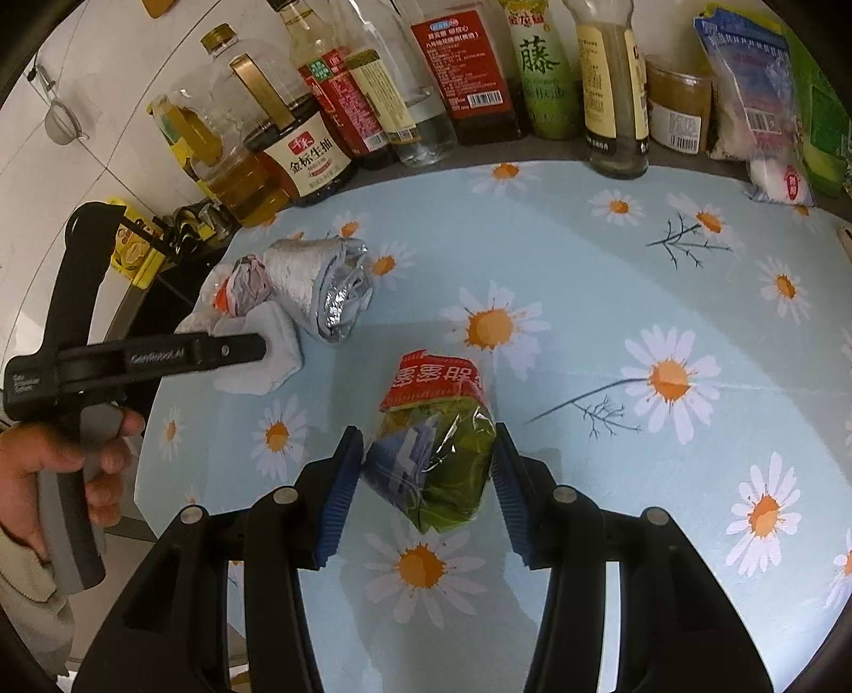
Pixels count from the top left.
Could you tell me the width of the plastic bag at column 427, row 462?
Close to 4 cm.
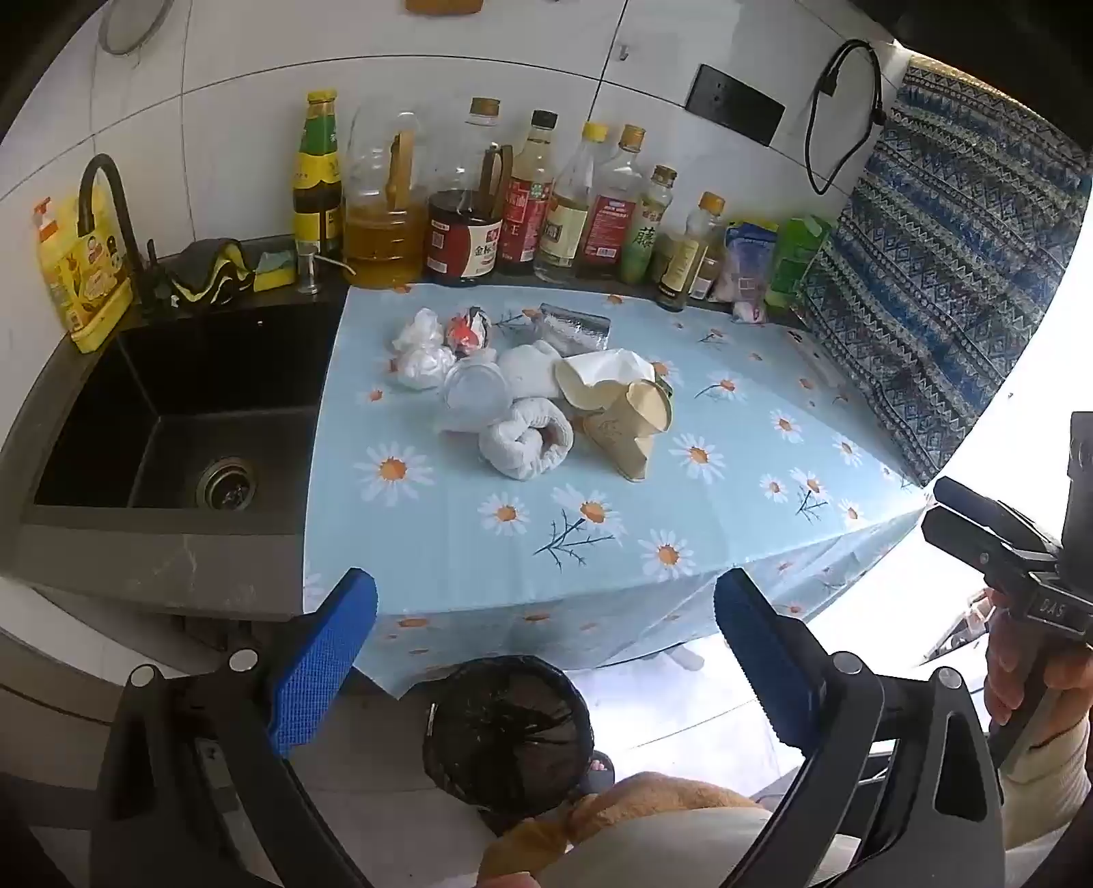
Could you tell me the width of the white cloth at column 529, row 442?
Close to 7 cm.
